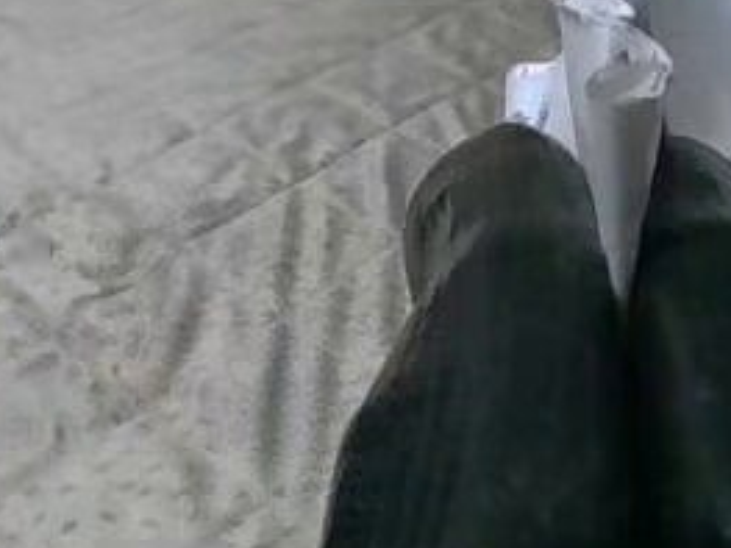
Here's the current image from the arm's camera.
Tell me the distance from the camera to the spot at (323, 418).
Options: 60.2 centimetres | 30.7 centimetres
60.2 centimetres
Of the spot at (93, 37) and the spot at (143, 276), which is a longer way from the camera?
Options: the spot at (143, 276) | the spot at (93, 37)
the spot at (93, 37)
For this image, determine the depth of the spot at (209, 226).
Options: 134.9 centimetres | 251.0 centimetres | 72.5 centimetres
72.5 centimetres
